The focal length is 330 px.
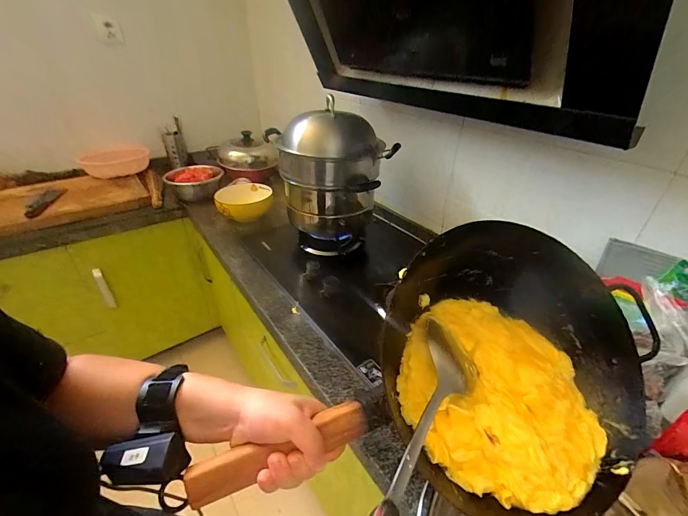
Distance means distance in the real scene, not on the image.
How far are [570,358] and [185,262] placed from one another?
56.45 inches

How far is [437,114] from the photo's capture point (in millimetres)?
792

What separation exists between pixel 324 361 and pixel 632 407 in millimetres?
485

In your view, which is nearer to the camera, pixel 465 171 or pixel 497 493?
pixel 497 493

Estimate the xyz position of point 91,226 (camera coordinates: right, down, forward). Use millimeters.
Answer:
(-879, -111, 1144)

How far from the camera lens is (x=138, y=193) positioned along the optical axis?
4.306ft

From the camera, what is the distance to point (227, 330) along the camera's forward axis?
64.37 inches

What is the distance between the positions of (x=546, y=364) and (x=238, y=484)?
38.6 cm

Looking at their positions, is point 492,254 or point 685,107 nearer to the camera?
point 492,254

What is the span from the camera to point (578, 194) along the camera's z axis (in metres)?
0.711

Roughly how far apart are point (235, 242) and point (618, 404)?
988mm

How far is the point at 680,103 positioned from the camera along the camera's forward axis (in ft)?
1.690

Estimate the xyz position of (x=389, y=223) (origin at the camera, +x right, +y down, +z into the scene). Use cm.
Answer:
(16.4, -12.5, 119.6)

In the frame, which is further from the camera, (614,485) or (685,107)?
(685,107)

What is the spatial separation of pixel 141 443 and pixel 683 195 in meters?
0.859

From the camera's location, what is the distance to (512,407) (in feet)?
1.288

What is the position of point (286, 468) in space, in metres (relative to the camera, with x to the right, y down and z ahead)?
(-0.049, 0.179, 0.280)

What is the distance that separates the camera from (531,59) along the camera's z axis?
0.526 m

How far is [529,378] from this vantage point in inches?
16.31

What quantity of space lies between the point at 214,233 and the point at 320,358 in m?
0.701

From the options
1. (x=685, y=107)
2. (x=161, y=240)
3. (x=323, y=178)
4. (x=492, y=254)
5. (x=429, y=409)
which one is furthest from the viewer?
(x=161, y=240)

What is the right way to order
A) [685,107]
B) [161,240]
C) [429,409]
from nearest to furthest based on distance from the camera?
[429,409], [685,107], [161,240]

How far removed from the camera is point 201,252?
1443mm
